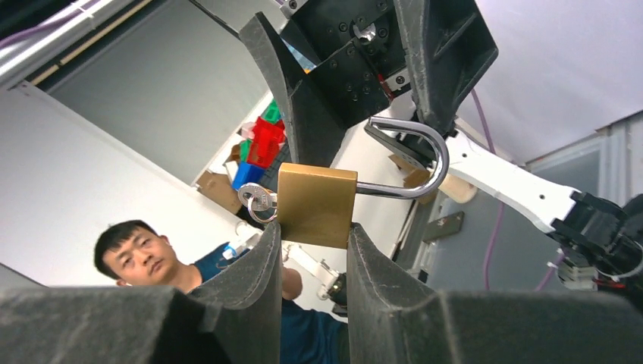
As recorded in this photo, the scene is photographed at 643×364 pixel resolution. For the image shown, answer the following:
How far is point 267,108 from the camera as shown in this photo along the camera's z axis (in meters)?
2.70

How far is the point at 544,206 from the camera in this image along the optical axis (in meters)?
0.46

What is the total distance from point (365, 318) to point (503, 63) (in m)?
0.74

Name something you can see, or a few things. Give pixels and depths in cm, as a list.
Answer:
- brass padlock (315, 205): 13.1 cm

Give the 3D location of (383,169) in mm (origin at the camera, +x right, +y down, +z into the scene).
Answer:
(532, -138, 2862)

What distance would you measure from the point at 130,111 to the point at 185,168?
0.58 metres

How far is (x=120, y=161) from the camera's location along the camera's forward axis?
7.360 ft

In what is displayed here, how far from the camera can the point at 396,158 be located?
286.5cm

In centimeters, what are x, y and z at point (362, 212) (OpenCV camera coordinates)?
(33.1, 22.2, 267.9)

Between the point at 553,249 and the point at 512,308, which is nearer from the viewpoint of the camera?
the point at 512,308

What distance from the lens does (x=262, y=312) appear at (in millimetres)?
70

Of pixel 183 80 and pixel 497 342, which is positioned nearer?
pixel 497 342

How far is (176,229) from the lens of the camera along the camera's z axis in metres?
2.25

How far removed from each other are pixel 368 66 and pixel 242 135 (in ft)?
8.19

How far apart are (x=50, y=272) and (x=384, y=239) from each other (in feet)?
7.41

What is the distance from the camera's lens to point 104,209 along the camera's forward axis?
2117 mm

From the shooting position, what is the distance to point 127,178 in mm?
2225

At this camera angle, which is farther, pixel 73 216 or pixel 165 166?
pixel 165 166
